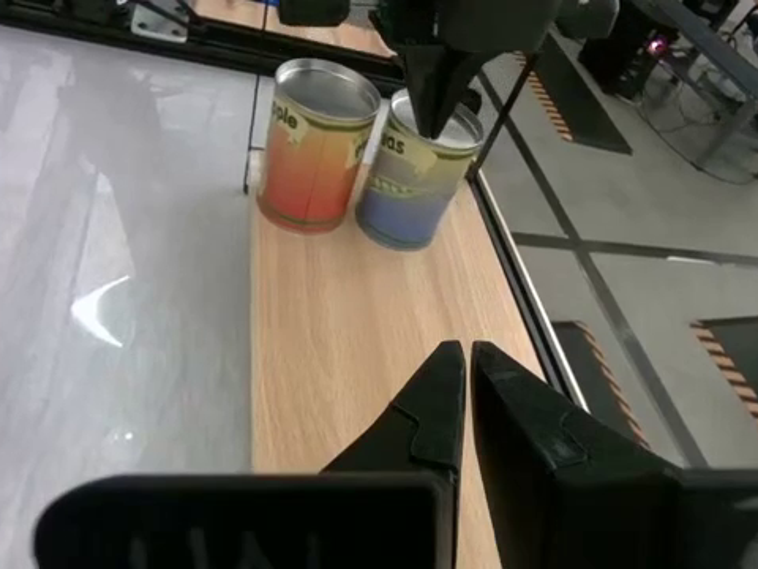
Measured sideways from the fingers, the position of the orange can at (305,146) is three inches left.
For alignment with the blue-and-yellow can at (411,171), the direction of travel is left.
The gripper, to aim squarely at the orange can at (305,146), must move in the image up.
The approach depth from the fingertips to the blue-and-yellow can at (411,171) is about ten inches.
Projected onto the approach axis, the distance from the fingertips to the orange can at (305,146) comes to nine inches.
